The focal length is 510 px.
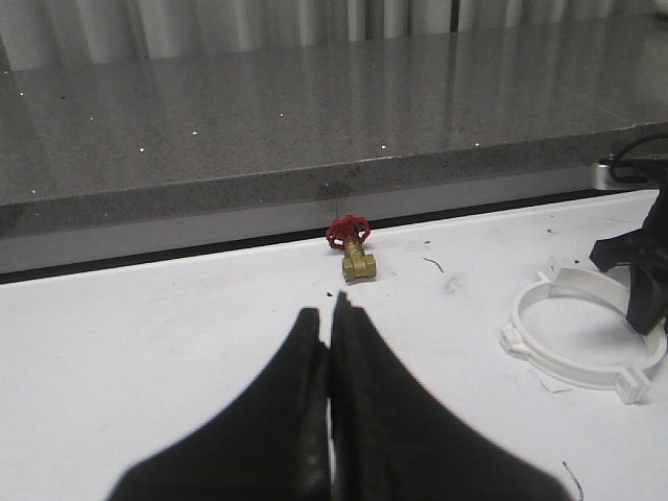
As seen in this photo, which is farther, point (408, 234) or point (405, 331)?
point (408, 234)

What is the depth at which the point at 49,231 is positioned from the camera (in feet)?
1.855

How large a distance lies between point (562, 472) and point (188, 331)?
33.6cm

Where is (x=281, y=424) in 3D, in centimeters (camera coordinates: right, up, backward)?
(-0.8, -2.8, -7.3)

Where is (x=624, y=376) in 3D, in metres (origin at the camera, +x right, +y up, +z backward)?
(0.224, -0.115, -0.399)

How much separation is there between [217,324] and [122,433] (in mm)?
131

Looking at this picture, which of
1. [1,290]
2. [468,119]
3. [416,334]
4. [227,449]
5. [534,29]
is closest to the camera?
[227,449]

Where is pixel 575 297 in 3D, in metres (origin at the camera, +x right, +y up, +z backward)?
(0.237, -0.070, -0.508)

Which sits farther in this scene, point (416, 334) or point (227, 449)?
point (416, 334)

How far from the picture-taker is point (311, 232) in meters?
0.633

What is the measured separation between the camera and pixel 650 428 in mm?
379

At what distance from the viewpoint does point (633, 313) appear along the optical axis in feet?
1.484

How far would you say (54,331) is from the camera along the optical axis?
50.4cm

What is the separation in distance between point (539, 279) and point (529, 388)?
134 mm

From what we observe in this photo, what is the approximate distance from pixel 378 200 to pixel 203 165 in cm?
21.3

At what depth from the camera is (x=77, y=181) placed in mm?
578

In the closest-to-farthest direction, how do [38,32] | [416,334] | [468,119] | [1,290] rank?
[416,334]
[1,290]
[468,119]
[38,32]

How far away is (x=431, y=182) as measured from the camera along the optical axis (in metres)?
0.619

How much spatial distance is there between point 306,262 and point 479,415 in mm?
260

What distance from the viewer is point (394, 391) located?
0.084 metres

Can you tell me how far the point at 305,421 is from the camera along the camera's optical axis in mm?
78

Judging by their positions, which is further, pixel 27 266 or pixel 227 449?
pixel 27 266

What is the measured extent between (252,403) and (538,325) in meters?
0.450
